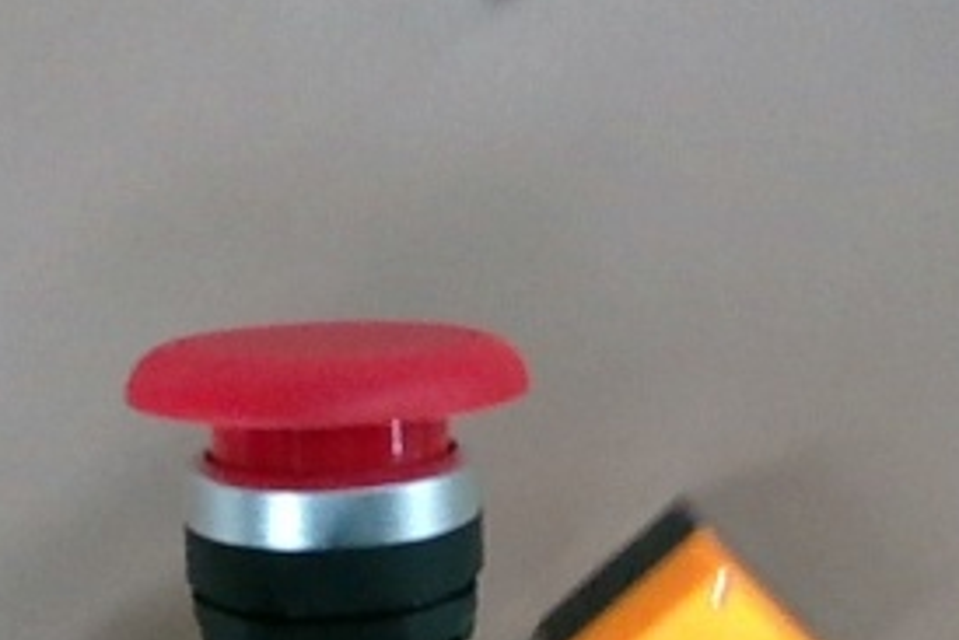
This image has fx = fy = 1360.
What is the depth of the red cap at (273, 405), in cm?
13.3
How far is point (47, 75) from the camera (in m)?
0.432
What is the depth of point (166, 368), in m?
0.136
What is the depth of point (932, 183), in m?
0.456
